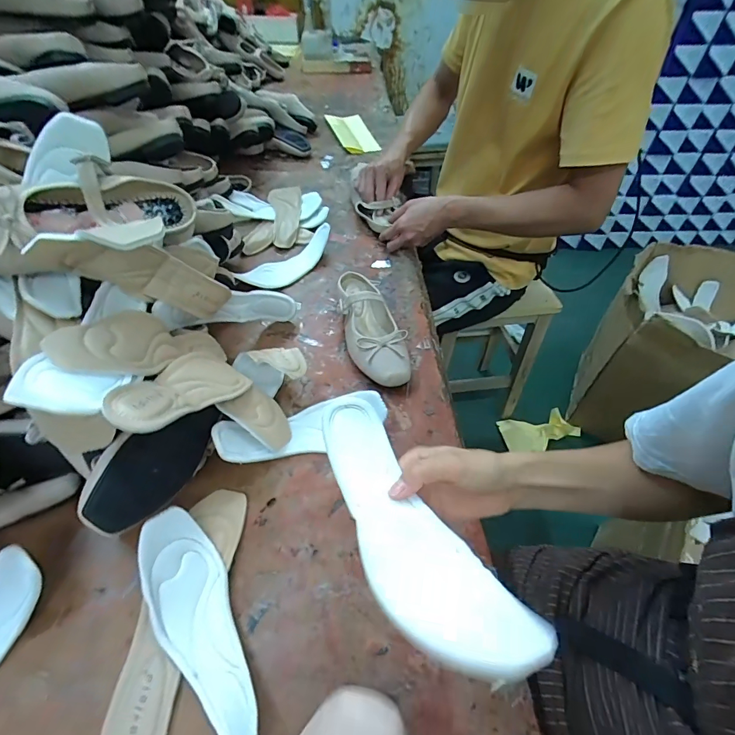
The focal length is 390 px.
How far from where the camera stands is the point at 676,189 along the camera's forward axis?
180.3cm

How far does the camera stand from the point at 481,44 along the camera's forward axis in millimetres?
619

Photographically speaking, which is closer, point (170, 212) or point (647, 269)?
point (170, 212)

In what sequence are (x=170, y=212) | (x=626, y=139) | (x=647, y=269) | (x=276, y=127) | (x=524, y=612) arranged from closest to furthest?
(x=524, y=612), (x=170, y=212), (x=626, y=139), (x=276, y=127), (x=647, y=269)

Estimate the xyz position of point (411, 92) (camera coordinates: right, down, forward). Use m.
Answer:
(0.247, -1.564, 2.233)

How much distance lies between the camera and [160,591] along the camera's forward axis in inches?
14.71

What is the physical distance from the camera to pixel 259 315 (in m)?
0.623

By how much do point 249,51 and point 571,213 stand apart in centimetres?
157.3

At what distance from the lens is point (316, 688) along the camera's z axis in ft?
1.167

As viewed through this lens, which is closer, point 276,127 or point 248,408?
point 248,408

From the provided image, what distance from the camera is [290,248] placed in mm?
802

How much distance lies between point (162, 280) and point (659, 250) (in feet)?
4.493

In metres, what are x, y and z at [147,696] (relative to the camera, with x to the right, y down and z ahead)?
(-0.192, 0.287, 0.344)

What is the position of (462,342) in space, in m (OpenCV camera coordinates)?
(0.328, -0.088, 1.360)

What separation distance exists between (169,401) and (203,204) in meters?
0.392

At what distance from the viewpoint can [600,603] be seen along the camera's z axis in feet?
1.350

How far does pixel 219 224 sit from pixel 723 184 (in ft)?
7.557

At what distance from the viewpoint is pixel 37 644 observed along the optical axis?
1.220ft

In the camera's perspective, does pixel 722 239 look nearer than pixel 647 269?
No

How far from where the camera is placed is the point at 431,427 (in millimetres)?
532

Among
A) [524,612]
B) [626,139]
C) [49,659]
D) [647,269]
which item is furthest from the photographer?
[647,269]

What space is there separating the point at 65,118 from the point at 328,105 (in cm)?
121.4

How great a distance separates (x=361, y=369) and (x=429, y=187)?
155.8 centimetres
